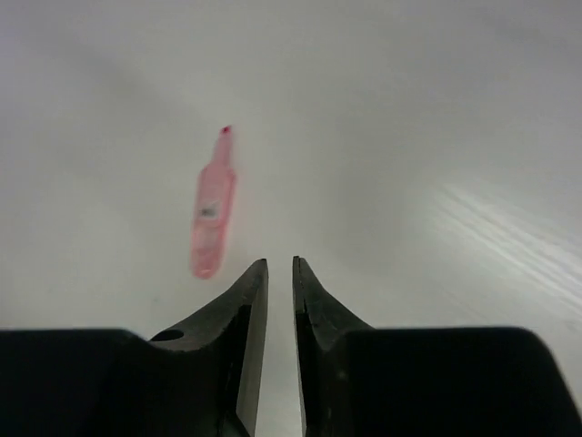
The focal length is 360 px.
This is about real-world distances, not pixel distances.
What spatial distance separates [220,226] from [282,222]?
1.83 inches

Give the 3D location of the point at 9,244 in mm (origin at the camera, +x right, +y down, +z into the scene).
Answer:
(-253, 21, 317)

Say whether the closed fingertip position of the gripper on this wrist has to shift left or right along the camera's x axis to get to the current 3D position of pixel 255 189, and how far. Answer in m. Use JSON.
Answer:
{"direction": "left", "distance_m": 0.023}

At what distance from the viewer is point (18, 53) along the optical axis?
13.38 inches

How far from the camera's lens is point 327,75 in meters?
0.267

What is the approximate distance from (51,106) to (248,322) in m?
0.340

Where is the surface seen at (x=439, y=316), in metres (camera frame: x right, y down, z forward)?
(0.095, 0.061, 0.231)

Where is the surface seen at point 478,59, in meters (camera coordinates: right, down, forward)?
(0.127, -0.110, 0.243)

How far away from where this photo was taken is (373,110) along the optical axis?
0.256 metres

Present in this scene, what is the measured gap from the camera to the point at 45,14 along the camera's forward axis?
0.338 meters

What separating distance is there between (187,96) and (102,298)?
178 mm

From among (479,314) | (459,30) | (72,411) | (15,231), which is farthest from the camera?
(15,231)

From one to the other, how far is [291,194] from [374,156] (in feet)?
0.212

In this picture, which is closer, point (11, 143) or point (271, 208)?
point (271, 208)

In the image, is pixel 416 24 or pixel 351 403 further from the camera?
pixel 416 24

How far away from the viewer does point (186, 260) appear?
0.276m

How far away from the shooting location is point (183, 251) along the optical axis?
0.278 metres

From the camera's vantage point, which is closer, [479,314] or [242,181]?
[479,314]

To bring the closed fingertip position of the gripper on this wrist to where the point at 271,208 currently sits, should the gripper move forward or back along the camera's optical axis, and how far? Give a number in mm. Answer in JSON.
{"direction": "forward", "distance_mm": 117}

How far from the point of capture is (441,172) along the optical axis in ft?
0.790

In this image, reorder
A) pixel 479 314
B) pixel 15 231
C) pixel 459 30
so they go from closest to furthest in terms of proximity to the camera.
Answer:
1. pixel 479 314
2. pixel 459 30
3. pixel 15 231

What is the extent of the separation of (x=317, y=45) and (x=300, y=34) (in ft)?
0.057

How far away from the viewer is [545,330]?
21.7 centimetres

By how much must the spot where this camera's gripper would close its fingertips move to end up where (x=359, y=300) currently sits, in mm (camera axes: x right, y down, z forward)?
(51, 35, 95)

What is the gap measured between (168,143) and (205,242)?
8.9 centimetres

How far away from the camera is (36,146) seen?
322mm

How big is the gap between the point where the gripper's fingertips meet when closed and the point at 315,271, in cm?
10.7
